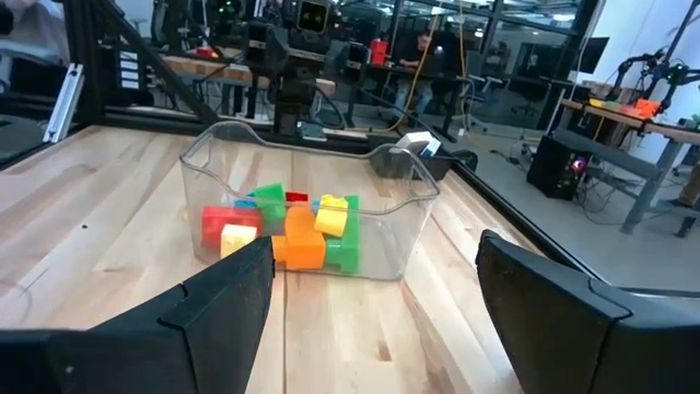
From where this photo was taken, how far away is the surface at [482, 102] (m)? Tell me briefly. About 4.89 m.
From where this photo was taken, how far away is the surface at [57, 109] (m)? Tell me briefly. About 0.58 m.
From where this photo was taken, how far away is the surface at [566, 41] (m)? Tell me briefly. About 4.62 m.
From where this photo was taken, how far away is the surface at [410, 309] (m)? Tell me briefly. About 0.36 m.
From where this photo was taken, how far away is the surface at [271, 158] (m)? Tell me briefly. About 0.66 m.
